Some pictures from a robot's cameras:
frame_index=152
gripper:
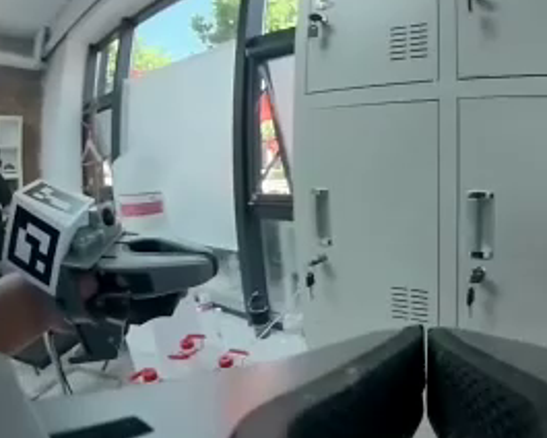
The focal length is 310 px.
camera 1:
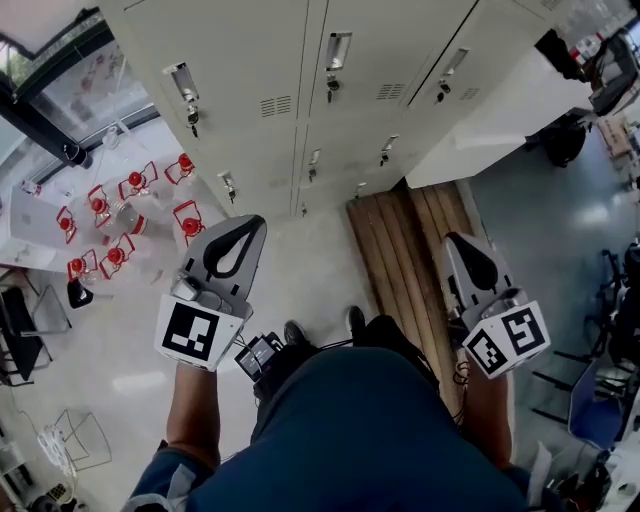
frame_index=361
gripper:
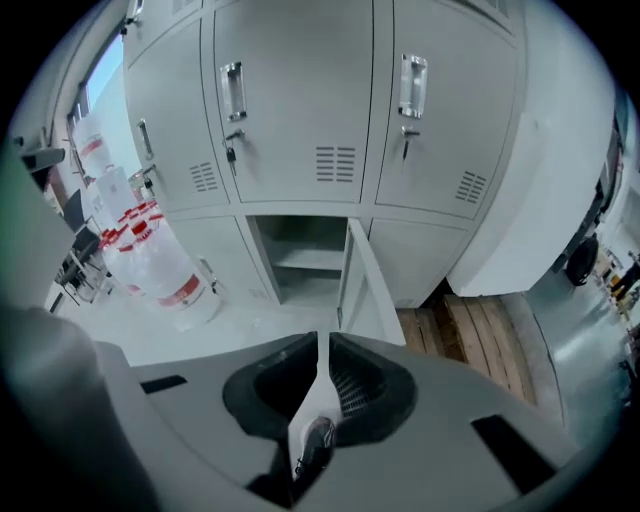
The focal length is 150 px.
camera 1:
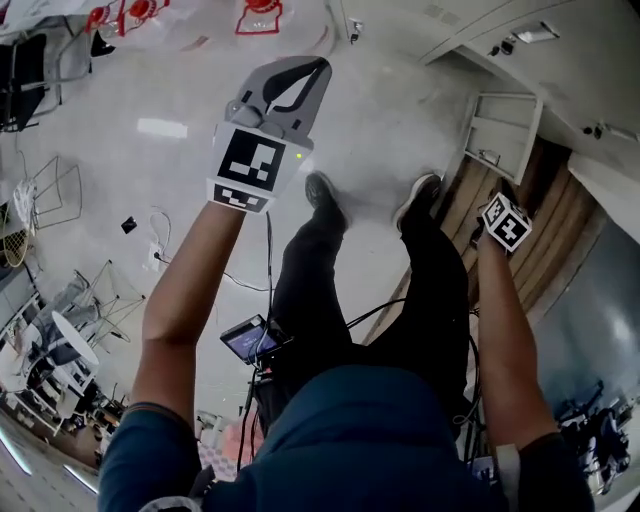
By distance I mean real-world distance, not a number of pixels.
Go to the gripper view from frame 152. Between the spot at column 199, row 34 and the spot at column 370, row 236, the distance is 221.3 cm.
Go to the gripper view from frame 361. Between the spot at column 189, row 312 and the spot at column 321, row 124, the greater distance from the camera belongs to the spot at column 189, row 312.
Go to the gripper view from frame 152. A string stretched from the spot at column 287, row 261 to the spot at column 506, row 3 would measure 169.6 cm.
